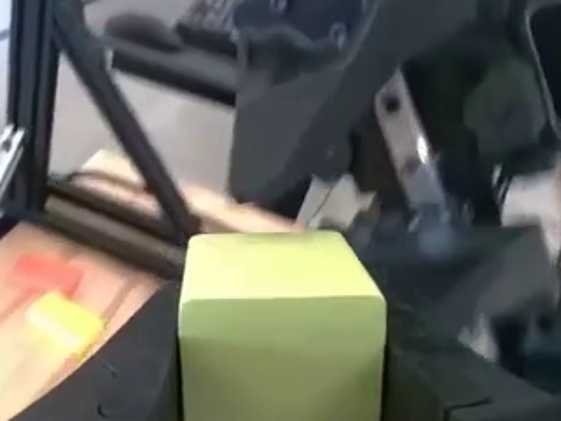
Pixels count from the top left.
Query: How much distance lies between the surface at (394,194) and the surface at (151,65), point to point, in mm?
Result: Roughly 785 mm
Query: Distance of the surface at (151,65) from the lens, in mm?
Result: Roughly 896 mm
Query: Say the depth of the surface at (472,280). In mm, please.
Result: Roughly 154 mm
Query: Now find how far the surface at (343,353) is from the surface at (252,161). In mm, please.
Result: Roughly 48 mm
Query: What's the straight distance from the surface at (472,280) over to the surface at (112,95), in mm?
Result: Roughly 402 mm
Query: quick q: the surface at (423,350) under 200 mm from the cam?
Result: Yes
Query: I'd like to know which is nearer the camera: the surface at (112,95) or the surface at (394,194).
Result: The surface at (394,194)
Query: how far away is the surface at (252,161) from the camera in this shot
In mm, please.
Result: Roughly 116 mm
